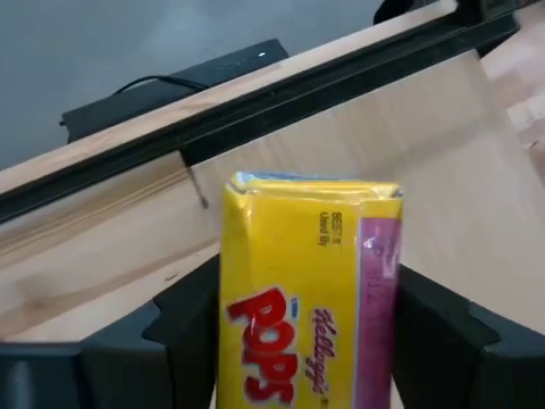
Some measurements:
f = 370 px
From where the picture was taken, pixel (x=343, y=266) is about 3 in away.
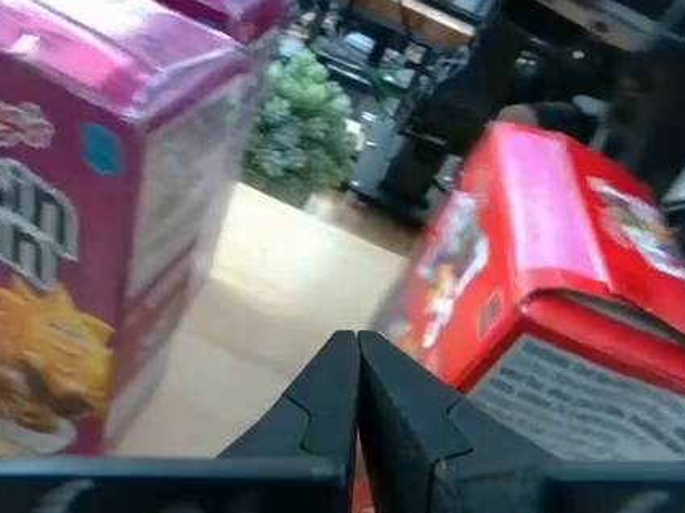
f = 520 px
From where the picture was taken, pixel (x=68, y=316) is about 4 in away.
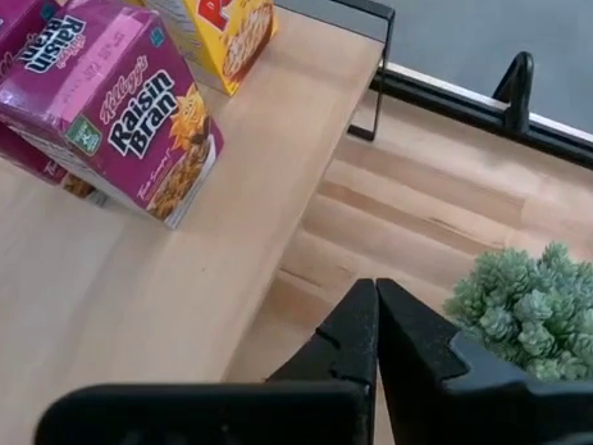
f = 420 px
From where the picture was taken, pixel (x=83, y=22) is about 7 in away.
